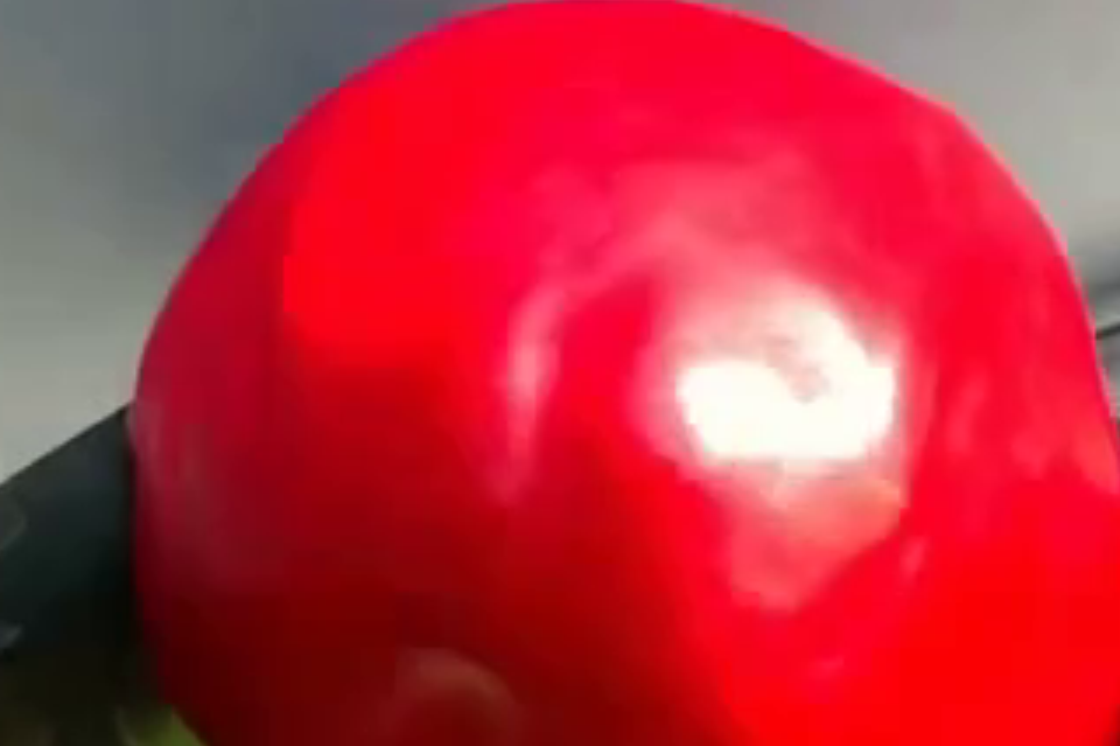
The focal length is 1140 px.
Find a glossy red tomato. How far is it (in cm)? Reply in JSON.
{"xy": [635, 425], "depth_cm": 5.9}
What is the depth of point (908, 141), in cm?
7.0
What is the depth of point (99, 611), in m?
0.066
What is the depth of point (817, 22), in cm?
13.6
